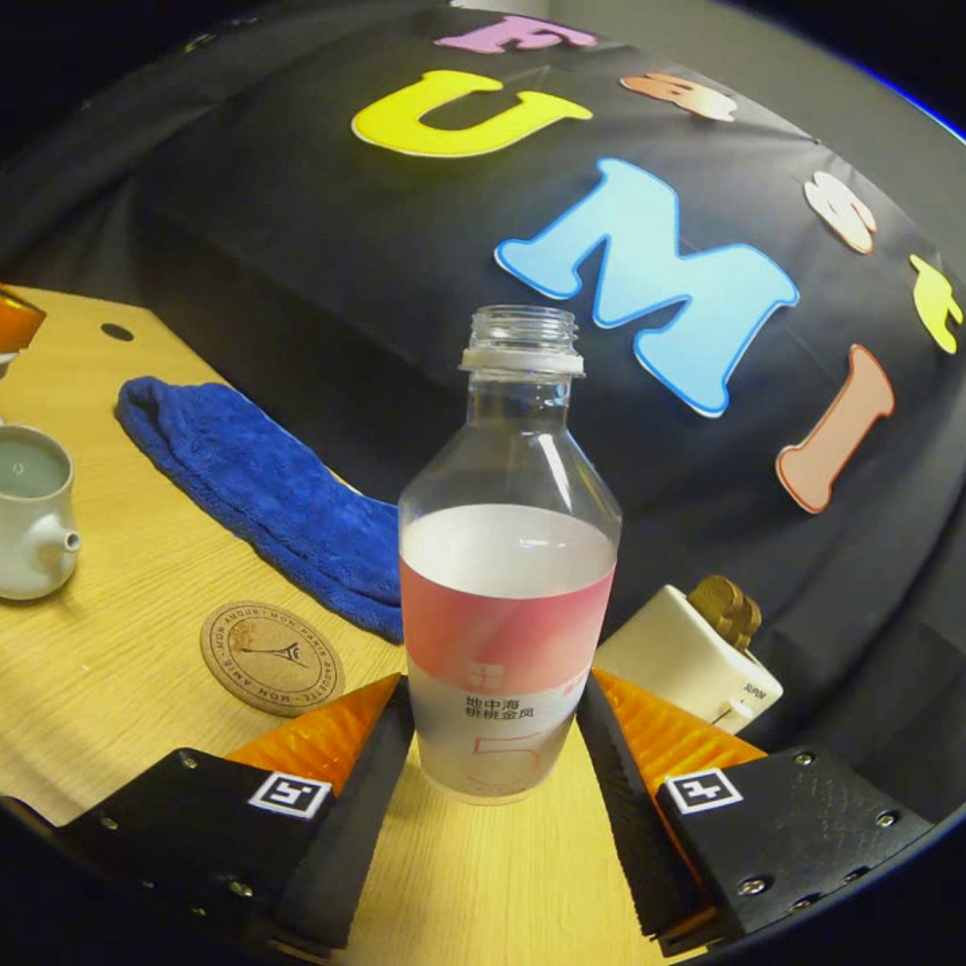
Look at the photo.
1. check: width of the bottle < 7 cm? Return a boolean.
True
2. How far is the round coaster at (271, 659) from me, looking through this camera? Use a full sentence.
Looking through the camera, the round coaster at (271, 659) is about 20 cm away.
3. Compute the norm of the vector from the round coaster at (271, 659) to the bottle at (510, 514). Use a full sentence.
From the round coaster at (271, 659) to the bottle at (510, 514) it is 19 cm.
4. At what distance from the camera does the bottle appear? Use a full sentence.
The bottle appears at a camera distance of 9 cm.
